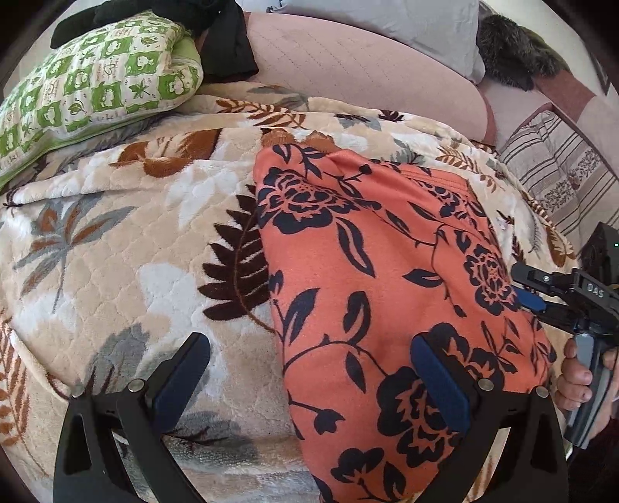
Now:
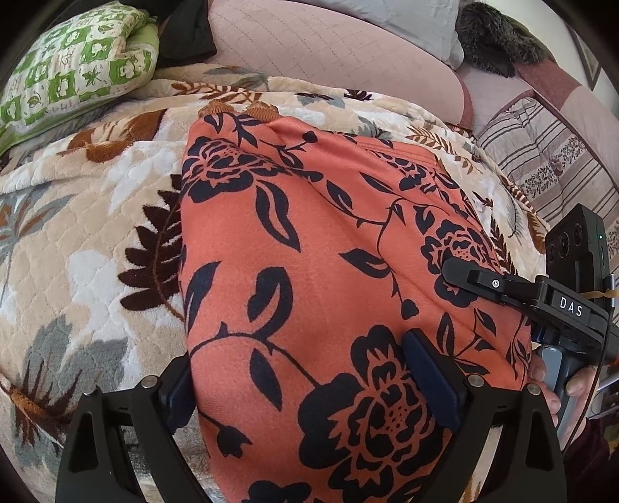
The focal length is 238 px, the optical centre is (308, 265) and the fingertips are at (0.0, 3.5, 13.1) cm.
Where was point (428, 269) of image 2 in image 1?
[470, 282]
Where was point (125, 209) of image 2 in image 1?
[195, 225]
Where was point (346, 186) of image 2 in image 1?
[400, 215]
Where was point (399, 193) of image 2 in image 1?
[440, 220]
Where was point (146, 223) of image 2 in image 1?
[220, 241]
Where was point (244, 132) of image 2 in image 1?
[310, 164]
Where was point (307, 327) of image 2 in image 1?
[382, 334]
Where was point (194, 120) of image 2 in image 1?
[257, 146]
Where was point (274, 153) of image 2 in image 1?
[335, 184]
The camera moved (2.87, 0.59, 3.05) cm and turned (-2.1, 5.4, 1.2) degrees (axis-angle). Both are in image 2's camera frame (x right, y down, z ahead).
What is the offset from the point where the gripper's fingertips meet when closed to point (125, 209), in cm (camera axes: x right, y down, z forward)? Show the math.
Same point in image 1: (195, 225)
Lens distortion: too large to triangulate
Depth ≈ 13.5 cm
Right of the camera ≈ -13.7 cm
Down from the camera ≈ -4.2 cm
Offset = (right, down, depth) - fingertips = (-13.7, -4.2, 13.5) - (0.0, 3.5, 13.1) = (-13.7, -7.7, 0.4) cm
Between the fingers? no
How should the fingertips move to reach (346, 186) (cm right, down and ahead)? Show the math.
Same point in image 1: (400, 215)
Lens distortion: too large to triangulate
Depth ≈ 14.8 cm
Right of the camera ≈ 2.5 cm
Down from the camera ≈ -5.2 cm
Offset = (right, down, depth) - fingertips = (2.5, -5.2, 14.8) - (0.0, 3.5, 13.1) = (2.5, -8.7, 1.7) cm
Between the fingers? no
